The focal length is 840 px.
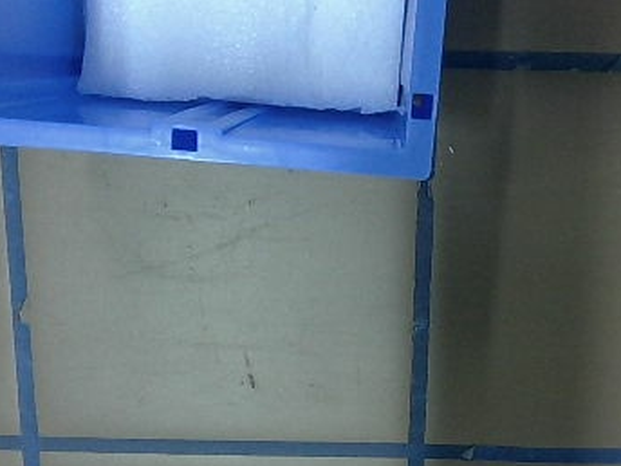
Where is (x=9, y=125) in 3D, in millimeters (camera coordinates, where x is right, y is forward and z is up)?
(-121, 351, 43)

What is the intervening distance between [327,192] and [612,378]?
20.8 cm

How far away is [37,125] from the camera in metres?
0.350

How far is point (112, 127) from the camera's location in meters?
0.351

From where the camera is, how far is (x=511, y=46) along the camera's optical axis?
0.463 meters

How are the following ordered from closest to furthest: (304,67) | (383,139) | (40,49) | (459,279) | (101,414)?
(383,139)
(40,49)
(304,67)
(459,279)
(101,414)

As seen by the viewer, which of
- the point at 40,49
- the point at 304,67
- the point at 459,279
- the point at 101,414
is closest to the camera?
the point at 40,49

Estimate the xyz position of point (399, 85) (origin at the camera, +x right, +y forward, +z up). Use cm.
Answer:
(4.7, 44.0, 7.7)

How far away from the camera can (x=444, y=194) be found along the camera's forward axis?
1.583 feet

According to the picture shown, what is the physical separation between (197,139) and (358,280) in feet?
0.599

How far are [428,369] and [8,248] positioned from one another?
0.260 m

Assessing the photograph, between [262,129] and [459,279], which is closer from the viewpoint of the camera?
[262,129]

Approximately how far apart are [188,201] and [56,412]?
0.522 feet

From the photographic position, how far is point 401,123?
1.192ft

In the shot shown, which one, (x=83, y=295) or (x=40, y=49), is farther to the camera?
(x=83, y=295)

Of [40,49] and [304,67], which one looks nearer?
[40,49]

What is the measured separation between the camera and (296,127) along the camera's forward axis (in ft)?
1.325

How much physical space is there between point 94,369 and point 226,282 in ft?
0.325

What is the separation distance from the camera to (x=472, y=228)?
0.486m

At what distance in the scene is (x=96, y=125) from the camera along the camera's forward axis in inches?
13.88

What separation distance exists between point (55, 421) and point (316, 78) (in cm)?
27.0

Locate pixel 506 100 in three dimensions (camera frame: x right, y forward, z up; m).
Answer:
(0.111, 0.469, 0.075)

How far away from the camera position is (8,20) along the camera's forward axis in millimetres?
382
